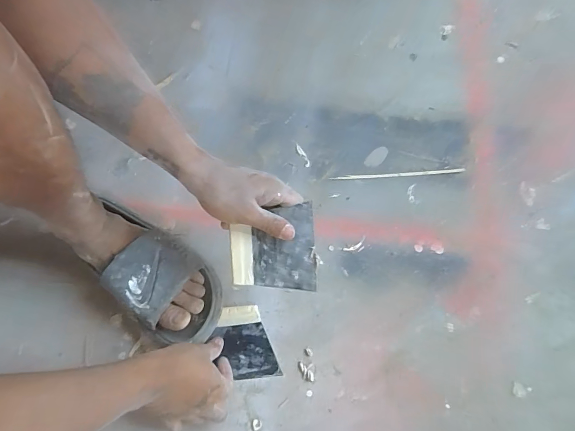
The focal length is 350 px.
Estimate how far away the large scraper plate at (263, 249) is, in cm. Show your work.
Opposite edges: (276, 206), (276, 288)
Actual span ≈ 9.8 cm
Span in the image = 288 − 206 = 82 px
Distance from the camera = focal length × actual span / span in the image = 350 × 9.8 / 82 = 41.8 cm
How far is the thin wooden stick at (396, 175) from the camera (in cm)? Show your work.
Opposite edges: (328, 179), (465, 170)
Actual span ≈ 22.7 cm
Span in the image = √((465 − 328)² + (179 − 170)²) = 137 px
Distance from the camera = focal length × actual span / span in the image = 350 × 22.7 / 137 = 58.0 cm
